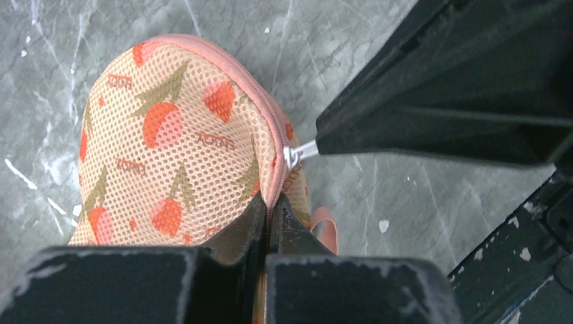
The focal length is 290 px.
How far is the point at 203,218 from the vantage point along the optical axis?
6.02 inches

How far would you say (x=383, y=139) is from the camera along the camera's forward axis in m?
0.109

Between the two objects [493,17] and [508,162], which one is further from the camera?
[508,162]

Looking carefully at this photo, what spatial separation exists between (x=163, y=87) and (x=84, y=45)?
123 mm

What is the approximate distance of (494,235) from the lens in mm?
247

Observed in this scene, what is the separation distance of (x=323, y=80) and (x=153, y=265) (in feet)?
0.702

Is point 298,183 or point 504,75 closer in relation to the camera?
point 504,75

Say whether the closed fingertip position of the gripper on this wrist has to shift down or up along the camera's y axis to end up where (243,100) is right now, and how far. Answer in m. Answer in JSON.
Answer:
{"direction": "up", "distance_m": 0.045}

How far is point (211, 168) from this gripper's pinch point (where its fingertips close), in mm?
35

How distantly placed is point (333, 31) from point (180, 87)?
13.8cm

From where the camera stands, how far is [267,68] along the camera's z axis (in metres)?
0.224

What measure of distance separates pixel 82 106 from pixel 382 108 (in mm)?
223

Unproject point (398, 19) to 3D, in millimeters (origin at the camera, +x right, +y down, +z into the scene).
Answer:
(88, -113, 227)

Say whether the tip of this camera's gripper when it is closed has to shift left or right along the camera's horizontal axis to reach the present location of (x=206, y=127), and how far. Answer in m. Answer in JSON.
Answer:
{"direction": "left", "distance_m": 0.033}

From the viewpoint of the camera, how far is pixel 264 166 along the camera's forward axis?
4.96 inches

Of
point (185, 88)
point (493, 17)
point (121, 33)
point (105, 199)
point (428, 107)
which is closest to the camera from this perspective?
point (493, 17)

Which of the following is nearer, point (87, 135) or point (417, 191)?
point (87, 135)

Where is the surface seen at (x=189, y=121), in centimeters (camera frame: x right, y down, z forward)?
(-4.8, -2.1, 14.6)

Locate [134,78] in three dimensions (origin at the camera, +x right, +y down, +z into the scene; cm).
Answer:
(-7.8, -4.4, 15.0)

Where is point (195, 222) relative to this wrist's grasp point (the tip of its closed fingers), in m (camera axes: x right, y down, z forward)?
(-0.042, 0.014, 0.005)

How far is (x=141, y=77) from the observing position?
0.485 ft

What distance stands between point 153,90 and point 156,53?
0.018 m

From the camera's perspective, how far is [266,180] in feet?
0.410

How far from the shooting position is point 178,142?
150mm

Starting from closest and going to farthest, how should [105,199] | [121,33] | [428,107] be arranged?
[428,107], [105,199], [121,33]

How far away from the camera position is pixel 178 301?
0.031 metres

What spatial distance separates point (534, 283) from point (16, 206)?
430 mm
